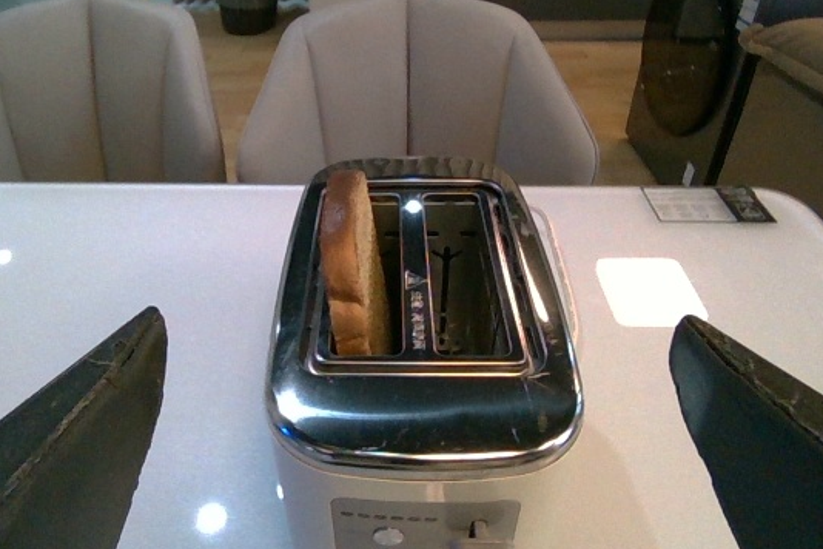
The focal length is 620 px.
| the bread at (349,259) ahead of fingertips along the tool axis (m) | 0.165 |
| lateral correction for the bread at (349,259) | left |
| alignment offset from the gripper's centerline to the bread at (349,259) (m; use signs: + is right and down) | [-0.017, 0.105] |
